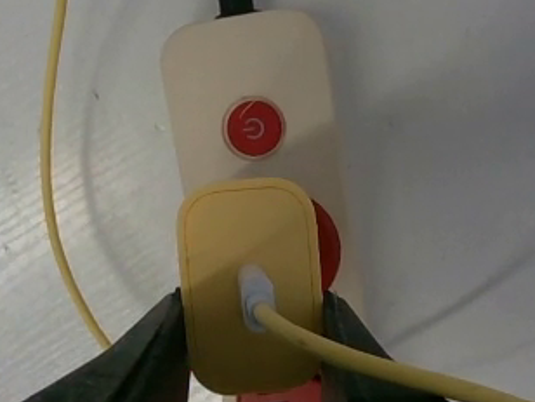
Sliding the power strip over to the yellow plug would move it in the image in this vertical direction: down.
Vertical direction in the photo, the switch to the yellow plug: down.
